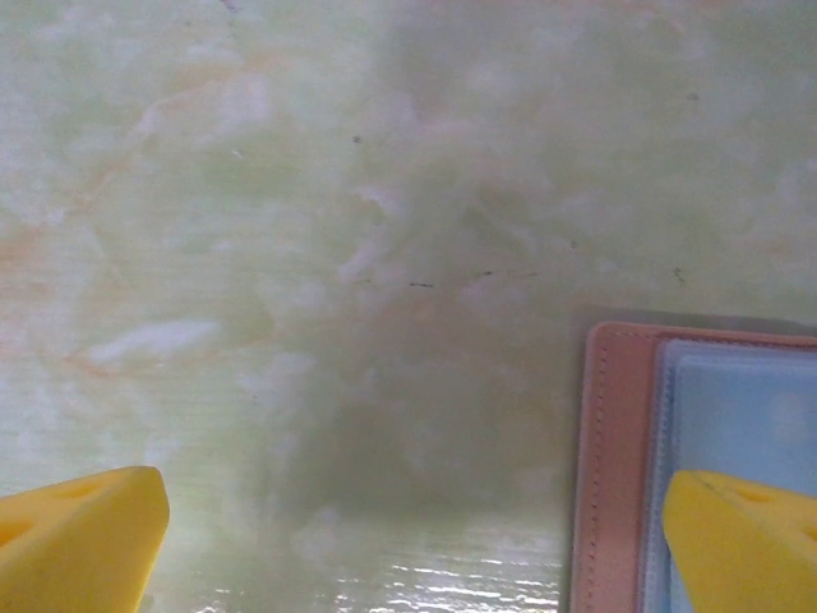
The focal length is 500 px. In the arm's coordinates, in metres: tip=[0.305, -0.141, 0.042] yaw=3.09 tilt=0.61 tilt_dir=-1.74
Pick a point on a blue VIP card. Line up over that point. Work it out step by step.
Blue VIP card: at (735, 408)
Going straight down, the gripper lands at: (405, 437)
Error right in the image ≈ 0.085 m
Error up in the image ≈ 0.007 m
Image right, in the arm's axes = (cos(yaw), sin(yaw)) = (cos(3.09), sin(3.09)) = (-0.999, 0.052)
Image up, in the arm's axes = (-sin(yaw), cos(yaw)) = (-0.052, -0.999)
Move = error right × image right + error up × image up = 0.085 × (-0.999, 0.052) + 0.007 × (-0.052, -0.999) = (-0.085, -0.003) m
Goal = tip + move = (0.305, -0.141) + (-0.085, -0.003) = (0.220, -0.144) m
Length of the move = √((-0.085)² + (-0.003)²) = 0.085 m
Lined up before moving (within 0.02 m)? 0.085 ≥ 0.02, so no
